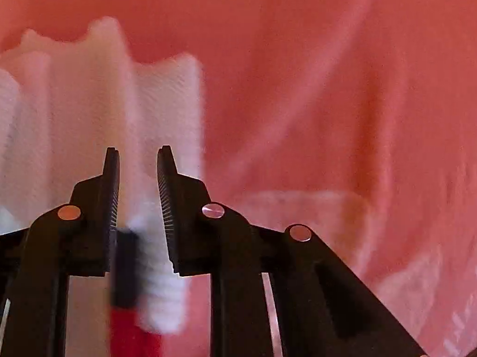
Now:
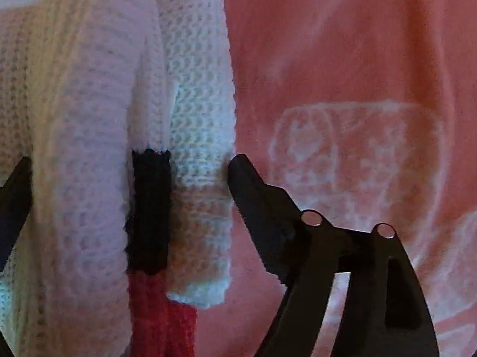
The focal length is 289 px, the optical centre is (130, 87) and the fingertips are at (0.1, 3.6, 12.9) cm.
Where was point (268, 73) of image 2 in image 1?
[233, 168]
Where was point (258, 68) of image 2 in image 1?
[224, 164]
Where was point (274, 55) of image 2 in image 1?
[240, 153]
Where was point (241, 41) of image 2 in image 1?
[212, 141]
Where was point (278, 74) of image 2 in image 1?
[240, 168]
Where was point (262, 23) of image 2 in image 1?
[233, 123]
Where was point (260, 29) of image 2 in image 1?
[230, 128]
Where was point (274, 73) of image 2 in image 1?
[237, 168]
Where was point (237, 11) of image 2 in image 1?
[211, 115]
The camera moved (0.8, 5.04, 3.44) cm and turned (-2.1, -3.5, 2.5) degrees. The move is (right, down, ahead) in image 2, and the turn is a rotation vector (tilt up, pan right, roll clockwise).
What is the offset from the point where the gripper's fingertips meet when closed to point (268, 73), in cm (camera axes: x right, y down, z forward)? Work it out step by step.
Match in image 1: (233, 168)
Lens distortion: too large to triangulate
Depth by eye ≈ 13.8 cm
Right of the camera ≈ 7.2 cm
Down from the camera ≈ -0.7 cm
From the fingertips = (right, down, depth) − fingertips = (7.2, -0.7, 13.8) − (0.1, 3.6, 12.9) = (7.1, -4.3, 0.9) cm
If I closed now, would that point be between the fingertips? no
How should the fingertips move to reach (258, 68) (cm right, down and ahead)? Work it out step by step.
Match in image 1: (224, 164)
Lens distortion: too large to triangulate
Depth by eye ≈ 14.1 cm
Right of the camera ≈ 6.8 cm
Down from the camera ≈ -1.0 cm
From the fingertips = (right, down, depth) − fingertips = (6.8, -1.0, 14.1) − (0.1, 3.6, 12.9) = (6.7, -4.6, 1.2) cm
If I closed now, would that point be between the fingertips? no
